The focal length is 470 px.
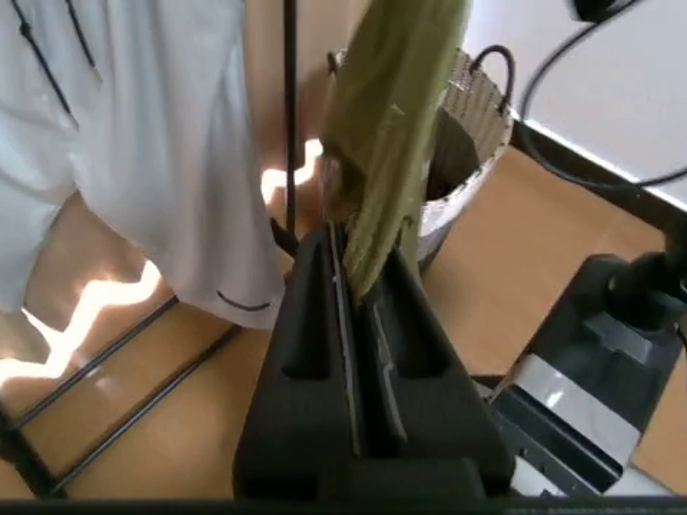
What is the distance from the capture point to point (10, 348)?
906 millimetres

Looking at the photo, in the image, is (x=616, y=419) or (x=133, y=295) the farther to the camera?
(x=133, y=295)

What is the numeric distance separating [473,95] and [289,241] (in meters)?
0.562

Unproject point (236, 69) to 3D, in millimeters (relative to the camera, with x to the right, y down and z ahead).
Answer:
(-110, -192, 468)

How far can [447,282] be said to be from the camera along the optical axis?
1.252m

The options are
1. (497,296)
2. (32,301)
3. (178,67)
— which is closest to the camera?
(178,67)

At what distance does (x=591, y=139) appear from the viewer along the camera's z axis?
1447 millimetres

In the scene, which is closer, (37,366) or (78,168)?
(78,168)

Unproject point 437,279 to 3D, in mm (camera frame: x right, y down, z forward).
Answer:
(242, 58, 1252)

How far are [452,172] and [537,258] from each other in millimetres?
362

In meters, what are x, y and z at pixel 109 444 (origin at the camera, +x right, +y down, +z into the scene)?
(-0.466, 0.372, 0.888)

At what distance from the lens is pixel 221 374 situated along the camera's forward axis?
39.48 inches

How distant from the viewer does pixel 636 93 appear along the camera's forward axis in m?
1.292

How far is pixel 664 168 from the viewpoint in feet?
4.567

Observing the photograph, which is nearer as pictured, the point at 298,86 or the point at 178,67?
the point at 178,67

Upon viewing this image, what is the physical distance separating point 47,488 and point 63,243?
470mm

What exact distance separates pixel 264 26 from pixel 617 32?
2.960ft

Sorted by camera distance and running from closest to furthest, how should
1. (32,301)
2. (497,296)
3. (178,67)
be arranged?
(178,67)
(32,301)
(497,296)

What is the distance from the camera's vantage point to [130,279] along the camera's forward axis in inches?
41.41

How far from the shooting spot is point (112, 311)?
103.7 cm

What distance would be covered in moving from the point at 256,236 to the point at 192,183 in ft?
0.417

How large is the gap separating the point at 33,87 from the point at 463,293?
3.368 ft

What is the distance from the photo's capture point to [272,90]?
1035 mm
